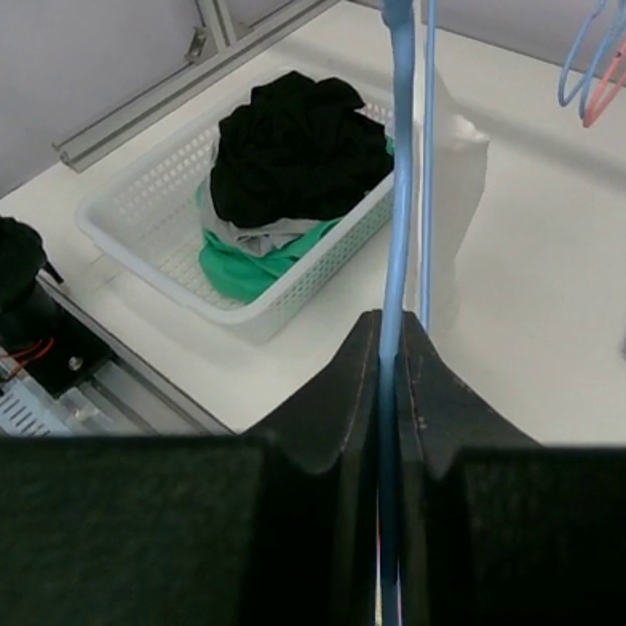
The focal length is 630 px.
Depth estimate for the black garment, please. [inches] ~25.2 inches
How wide must the gripper open to fit around the black garment (inches)? ~7.2 inches
